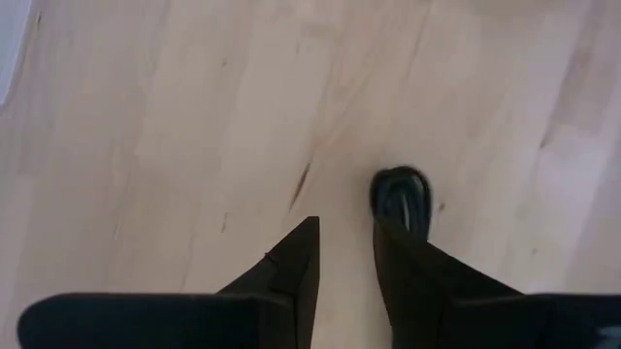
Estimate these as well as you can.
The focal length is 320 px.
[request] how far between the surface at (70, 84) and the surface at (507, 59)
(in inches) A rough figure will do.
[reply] 10 inches
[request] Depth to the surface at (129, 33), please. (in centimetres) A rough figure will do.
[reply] 18 centimetres
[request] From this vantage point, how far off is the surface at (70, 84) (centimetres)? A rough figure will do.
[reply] 17 centimetres
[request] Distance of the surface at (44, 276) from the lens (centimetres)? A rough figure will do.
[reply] 18 centimetres
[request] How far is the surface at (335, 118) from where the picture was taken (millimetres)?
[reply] 190 millimetres
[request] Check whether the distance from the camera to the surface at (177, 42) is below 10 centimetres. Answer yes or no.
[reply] no
